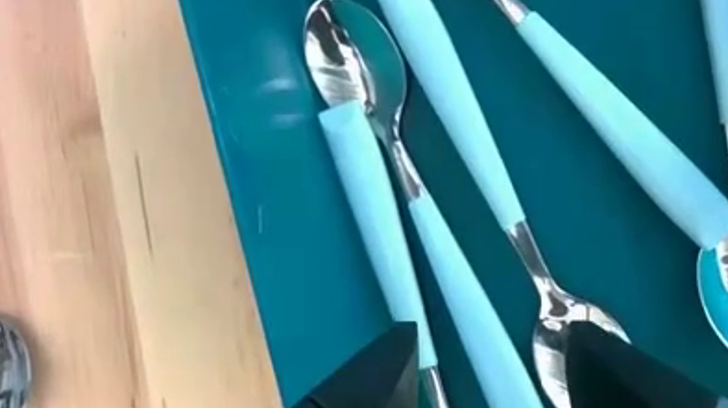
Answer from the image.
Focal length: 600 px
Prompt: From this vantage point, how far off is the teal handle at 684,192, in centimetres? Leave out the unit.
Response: 17.5

